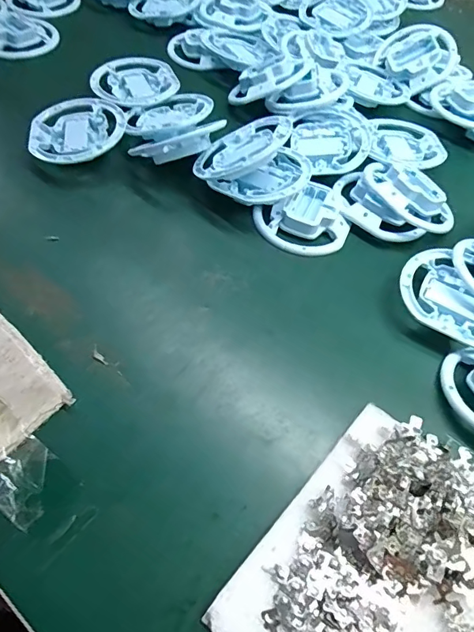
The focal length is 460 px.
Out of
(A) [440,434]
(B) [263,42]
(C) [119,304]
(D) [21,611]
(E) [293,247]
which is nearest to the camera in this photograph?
(D) [21,611]

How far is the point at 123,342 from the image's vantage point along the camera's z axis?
1.255ft

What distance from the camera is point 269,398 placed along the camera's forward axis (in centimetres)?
36.1

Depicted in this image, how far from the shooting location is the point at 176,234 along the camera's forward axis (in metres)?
0.459

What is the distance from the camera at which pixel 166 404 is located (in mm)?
356

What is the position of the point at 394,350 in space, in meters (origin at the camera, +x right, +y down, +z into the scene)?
(0.134, 0.029, 0.396)

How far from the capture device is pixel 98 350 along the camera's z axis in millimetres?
375

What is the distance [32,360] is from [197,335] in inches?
5.14

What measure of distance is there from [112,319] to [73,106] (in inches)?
11.47

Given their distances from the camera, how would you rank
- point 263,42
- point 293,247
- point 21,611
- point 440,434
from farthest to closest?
point 263,42 → point 293,247 → point 440,434 → point 21,611

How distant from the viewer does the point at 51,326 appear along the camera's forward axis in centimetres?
38.8

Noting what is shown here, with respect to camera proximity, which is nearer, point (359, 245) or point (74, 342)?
point (74, 342)

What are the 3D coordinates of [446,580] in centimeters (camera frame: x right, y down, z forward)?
(12.8, 16.1, 28.3)

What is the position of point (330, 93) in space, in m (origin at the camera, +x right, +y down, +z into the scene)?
(0.109, -0.260, 0.543)

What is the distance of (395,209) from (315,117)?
17.0cm

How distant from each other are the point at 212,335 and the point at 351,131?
30.5 centimetres

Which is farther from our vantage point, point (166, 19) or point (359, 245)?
point (166, 19)

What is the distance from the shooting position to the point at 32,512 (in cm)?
30.3

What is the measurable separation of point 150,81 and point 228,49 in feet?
0.396

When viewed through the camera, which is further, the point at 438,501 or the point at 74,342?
the point at 74,342

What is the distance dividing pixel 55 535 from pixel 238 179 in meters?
0.354

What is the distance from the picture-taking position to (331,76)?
1.840 ft

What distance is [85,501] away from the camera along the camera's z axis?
30.8 centimetres
